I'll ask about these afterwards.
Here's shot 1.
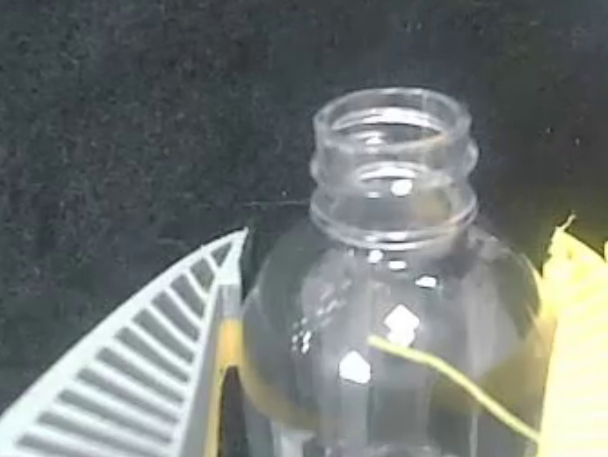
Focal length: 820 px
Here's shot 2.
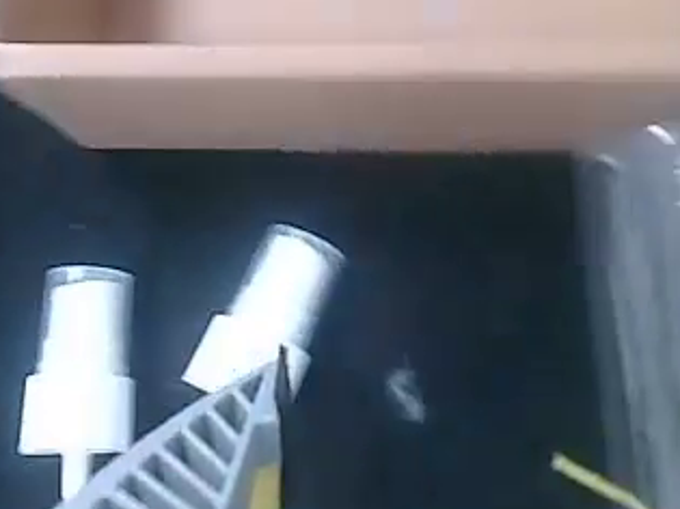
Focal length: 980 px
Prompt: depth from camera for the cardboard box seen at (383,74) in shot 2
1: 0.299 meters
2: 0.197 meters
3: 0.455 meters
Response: 2

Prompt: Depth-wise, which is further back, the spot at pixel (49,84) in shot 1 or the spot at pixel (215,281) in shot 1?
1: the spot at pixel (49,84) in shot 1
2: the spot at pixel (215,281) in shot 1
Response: 1

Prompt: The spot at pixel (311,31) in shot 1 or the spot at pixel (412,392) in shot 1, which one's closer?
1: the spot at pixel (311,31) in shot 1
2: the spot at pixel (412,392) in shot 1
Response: 2

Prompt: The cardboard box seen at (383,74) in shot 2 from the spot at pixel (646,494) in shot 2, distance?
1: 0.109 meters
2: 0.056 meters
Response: 1

